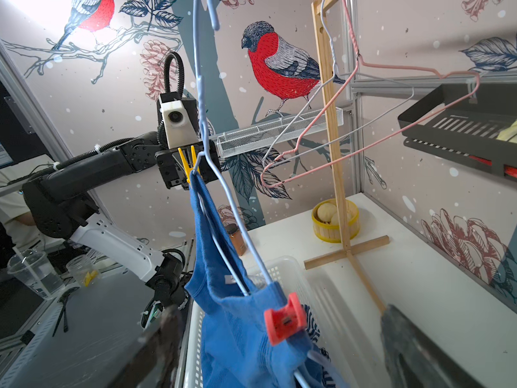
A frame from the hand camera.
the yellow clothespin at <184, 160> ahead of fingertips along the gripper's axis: 0.270 m
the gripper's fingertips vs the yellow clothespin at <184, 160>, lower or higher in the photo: Lower
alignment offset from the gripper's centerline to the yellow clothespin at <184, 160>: Left: 0.155 m, down: 0.027 m
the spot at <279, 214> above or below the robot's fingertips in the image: Above
